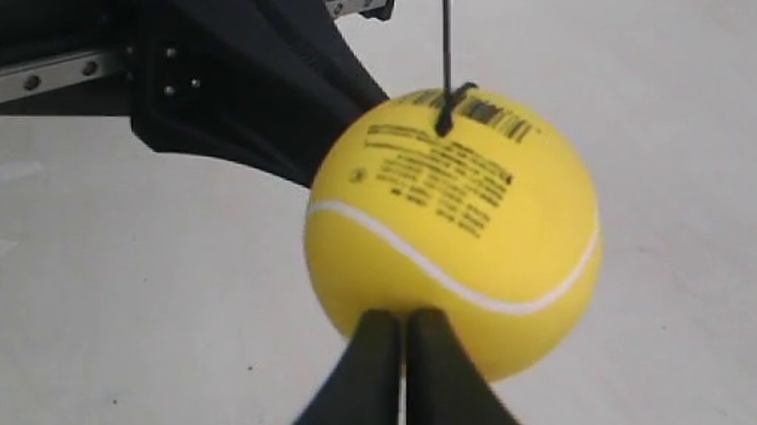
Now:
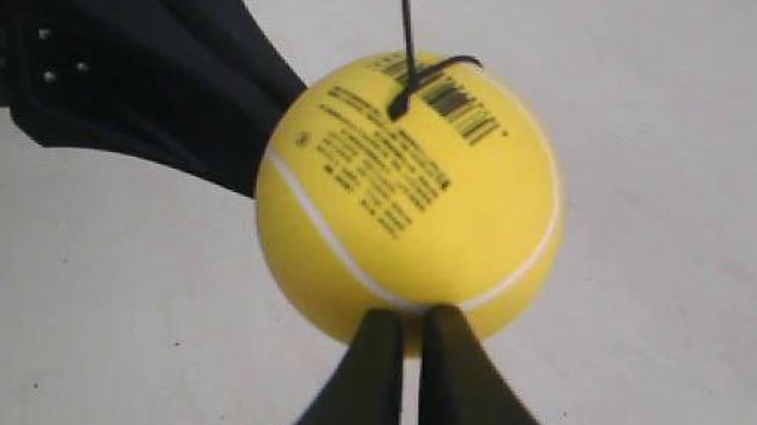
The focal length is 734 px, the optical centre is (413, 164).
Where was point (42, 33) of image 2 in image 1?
[169, 52]
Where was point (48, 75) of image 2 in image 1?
[168, 89]
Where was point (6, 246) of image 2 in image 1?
[88, 263]
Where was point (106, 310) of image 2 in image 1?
[182, 330]
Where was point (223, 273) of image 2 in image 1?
[295, 298]
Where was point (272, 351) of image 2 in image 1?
hidden
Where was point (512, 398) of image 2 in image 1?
on the gripper
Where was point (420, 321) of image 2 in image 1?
on the gripper
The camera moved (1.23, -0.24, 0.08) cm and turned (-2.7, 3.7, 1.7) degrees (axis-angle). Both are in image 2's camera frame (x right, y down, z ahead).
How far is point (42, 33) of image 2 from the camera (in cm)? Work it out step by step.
In image 1: (169, 52)
Lens distortion: small
Corrected for the turn = (169, 52) rotated by (2.7, -3.7, -1.7) degrees = (109, 21)
Parallax in x = 109 − 42 = 67 px
Pixels from centre = 109 − 413 = -304 px
Depth = (focal length × move right − pixels from centre × move ahead) ÷ parallax = (734 × 1.23 − (-304) × 0.08) ÷ 67 = (902.82 − (-24.32)) ÷ 67 = 927.14 ÷ 67 = 13.8 cm
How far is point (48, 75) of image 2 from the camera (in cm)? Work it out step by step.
In image 1: (168, 89)
Lens distortion: small
Corrected for the turn = (168, 89) rotated by (2.7, -3.7, -1.7) degrees = (110, 60)
Parallax in x = 110 − 48 = 62 px
Pixels from centre = 110 − 413 = -303 px
Depth = (focal length × move right − pixels from centre × move ahead) ÷ parallax = (734 × 1.23 − (-303) × 0.08) ÷ 62 = (902.82 − (-24.24)) ÷ 62 = 927.06 ÷ 62 = 15.0 cm
